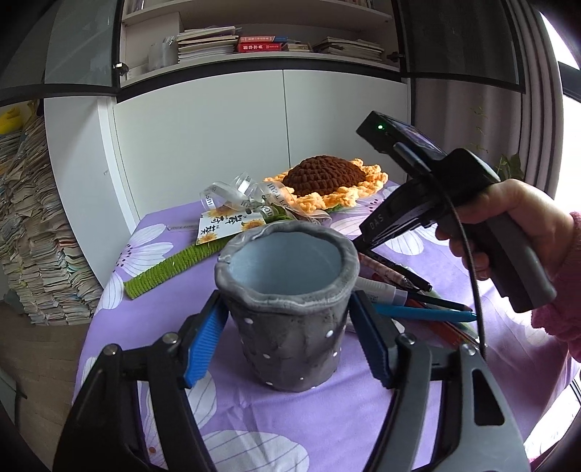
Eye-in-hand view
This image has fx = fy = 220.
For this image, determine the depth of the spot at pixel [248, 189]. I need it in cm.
32.5 centimeters.

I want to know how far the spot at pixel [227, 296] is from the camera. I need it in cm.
9.2 centimeters.

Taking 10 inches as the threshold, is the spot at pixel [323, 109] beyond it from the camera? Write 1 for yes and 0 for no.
1

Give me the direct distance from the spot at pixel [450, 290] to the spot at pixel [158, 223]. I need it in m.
0.483 meters.

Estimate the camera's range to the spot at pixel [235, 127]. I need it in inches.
22.6 inches.

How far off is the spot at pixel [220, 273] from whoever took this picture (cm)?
10.0 centimeters.

